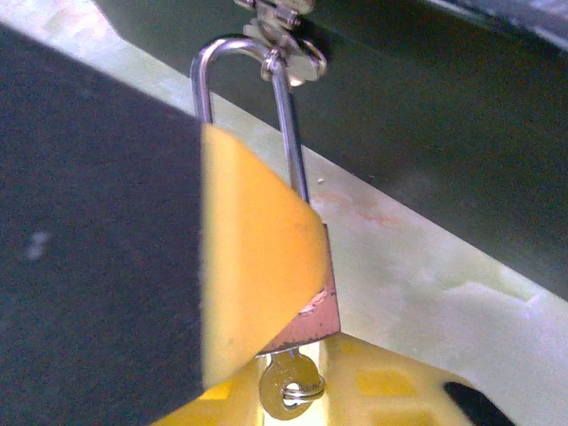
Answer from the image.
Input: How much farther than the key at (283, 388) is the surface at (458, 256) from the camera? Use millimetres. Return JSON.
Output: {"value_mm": 45}
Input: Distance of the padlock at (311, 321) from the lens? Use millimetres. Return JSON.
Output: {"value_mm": 75}
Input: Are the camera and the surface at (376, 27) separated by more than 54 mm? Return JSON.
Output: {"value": true}
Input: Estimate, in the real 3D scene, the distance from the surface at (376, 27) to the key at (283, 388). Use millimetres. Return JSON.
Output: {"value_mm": 80}
